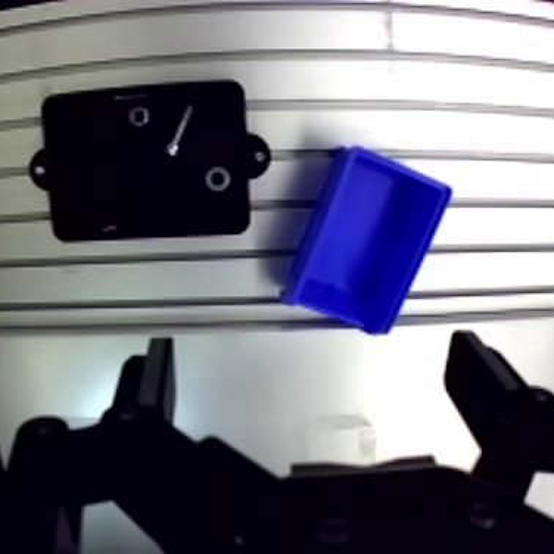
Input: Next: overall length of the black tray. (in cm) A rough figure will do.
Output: Approx. 24 cm
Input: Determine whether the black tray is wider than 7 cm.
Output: Yep
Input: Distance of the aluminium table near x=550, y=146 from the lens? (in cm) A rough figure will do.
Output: Approx. 52 cm
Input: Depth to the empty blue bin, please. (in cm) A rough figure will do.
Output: Approx. 56 cm
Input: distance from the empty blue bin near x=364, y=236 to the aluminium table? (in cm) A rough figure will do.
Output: Approx. 24 cm
